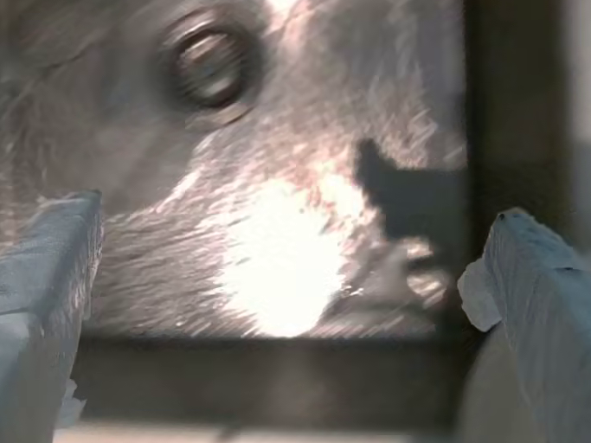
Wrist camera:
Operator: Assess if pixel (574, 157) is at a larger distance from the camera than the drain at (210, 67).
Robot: nope
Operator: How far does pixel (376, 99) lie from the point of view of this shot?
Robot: 54.1 centimetres
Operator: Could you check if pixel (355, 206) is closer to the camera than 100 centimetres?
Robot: yep
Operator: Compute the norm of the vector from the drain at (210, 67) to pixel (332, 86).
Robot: 12.5 centimetres
